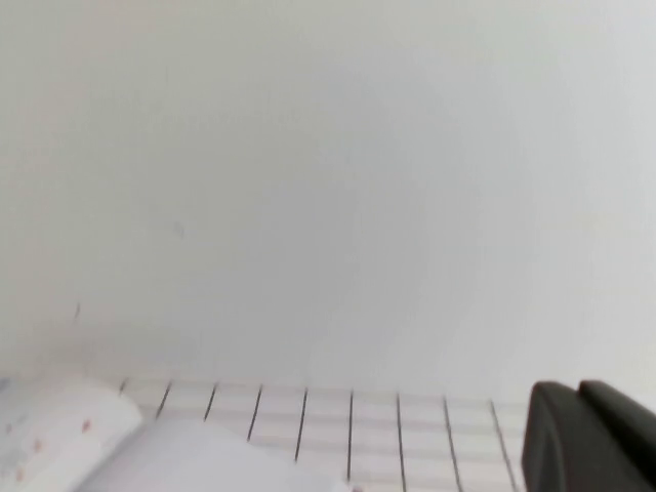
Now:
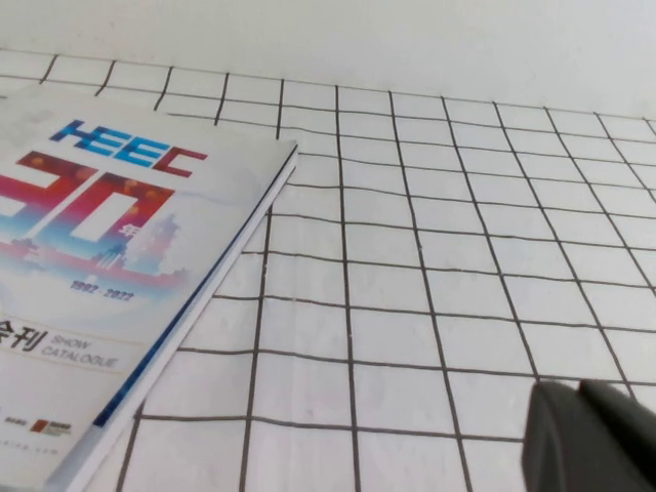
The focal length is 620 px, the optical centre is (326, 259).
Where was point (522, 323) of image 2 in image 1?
out of view
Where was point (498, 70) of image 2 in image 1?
hidden
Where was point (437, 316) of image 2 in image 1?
out of view
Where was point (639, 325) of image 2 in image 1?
out of view
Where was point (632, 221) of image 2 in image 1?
out of view
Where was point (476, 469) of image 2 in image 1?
out of view
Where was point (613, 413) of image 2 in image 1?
on the gripper
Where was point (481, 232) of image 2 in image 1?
out of view
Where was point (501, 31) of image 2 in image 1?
[534, 364]
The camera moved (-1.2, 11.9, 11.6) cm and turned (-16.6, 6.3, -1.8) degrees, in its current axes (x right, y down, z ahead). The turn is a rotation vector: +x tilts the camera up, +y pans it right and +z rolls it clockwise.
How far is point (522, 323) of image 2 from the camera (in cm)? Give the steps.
Match in image 1: out of view, so can't triangulate
Depth by eye ~ 35.2 cm
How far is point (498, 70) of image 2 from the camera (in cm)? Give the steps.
Match in image 1: hidden, so can't triangulate
Depth by eye ~ 55.6 cm
